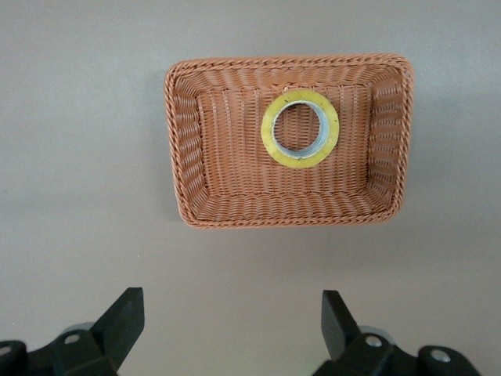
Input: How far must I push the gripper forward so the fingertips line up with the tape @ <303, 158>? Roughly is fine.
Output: 30cm.
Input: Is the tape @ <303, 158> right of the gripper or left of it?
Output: Right.
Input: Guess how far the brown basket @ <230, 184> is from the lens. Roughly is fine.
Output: 52cm.
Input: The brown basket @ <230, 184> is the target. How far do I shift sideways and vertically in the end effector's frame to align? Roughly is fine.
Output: Left: 3cm; up: 4cm.
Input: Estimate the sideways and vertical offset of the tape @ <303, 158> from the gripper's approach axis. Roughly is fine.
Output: Right: 8cm; up: 9cm.
